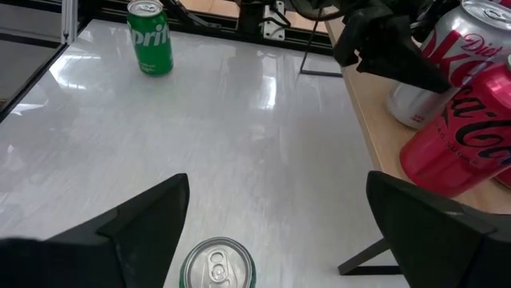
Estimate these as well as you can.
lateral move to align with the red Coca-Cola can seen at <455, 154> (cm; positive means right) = 14.9
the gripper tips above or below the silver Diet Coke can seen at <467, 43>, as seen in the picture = below
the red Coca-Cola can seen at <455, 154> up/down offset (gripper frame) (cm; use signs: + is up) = -2.3
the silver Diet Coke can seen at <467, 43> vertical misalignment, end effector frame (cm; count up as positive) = 6.0
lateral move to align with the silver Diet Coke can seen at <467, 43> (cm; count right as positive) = 16.6
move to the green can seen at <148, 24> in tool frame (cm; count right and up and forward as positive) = (-18.8, 9.3, 37.2)
